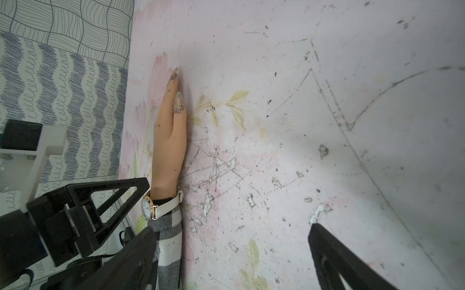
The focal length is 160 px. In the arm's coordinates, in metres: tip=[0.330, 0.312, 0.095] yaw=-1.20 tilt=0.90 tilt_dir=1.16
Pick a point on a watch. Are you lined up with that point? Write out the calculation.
Watch: pixel (154, 210)
Spot straight below the gripper: (286, 208)
Gap right in the image: about -0.169 m
Gap up in the image: about -0.023 m
Image right, in the arm's axes = (cos(yaw), sin(yaw)) = (cos(-1.20), sin(-1.20)) = (0.362, -0.932)
Image up, in the arm's axes = (-sin(yaw), cos(yaw)) = (0.932, 0.362)
Move = gap right * image right + gap up * image up = -0.169 * (0.362, -0.932) + (-0.023) * (0.932, 0.362) = (-0.083, 0.149) m
New position = tip + move = (0.330, 0.312) + (-0.083, 0.149) = (0.247, 0.461) m
Length of the move = sqrt((-0.083)^2 + 0.149^2) = 0.171 m
Lined up (within 0.02 m)? 0.171 >= 0.02, so no
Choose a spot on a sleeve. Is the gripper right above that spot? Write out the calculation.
Sleeve: pixel (165, 277)
Spot straight below the gripper: (286, 208)
Gap right in the image: about -0.180 m
Gap up in the image: about -0.120 m
Image right, in the arm's axes = (cos(yaw), sin(yaw)) = (cos(-1.20), sin(-1.20)) = (0.362, -0.932)
Image up, in the arm's axes = (-sin(yaw), cos(yaw)) = (0.932, 0.362)
Move = gap right * image right + gap up * image up = -0.180 * (0.362, -0.932) + (-0.120) * (0.932, 0.362) = (-0.177, 0.124) m
New position = tip + move = (0.330, 0.312) + (-0.177, 0.124) = (0.153, 0.436) m
Length of the move = sqrt((-0.177)^2 + 0.124^2) = 0.216 m
Lined up (within 0.02 m)? 0.216 >= 0.02, so no
